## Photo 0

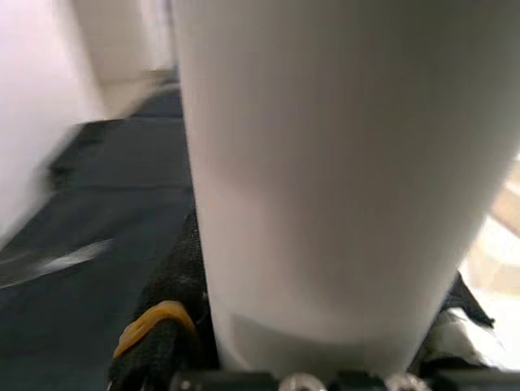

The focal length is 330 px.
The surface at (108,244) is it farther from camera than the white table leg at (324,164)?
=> Yes.
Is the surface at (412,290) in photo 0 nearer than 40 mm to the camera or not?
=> No.
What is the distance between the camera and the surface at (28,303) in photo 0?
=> The depth is 276 mm.
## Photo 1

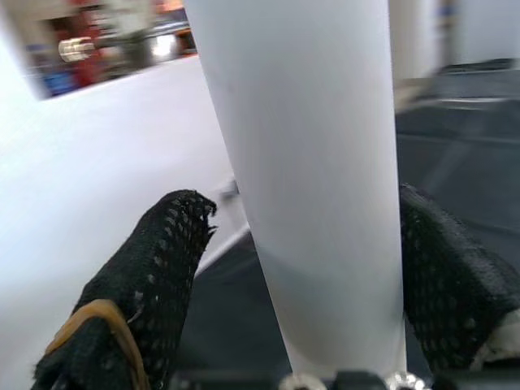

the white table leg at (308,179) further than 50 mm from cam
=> Yes.
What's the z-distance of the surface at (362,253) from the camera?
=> 66 mm.
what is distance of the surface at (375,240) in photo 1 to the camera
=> It's about 65 mm away.
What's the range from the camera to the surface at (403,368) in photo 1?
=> Close to 87 mm.
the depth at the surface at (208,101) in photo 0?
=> It's 50 mm away.
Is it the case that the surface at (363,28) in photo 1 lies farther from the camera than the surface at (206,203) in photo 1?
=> No.
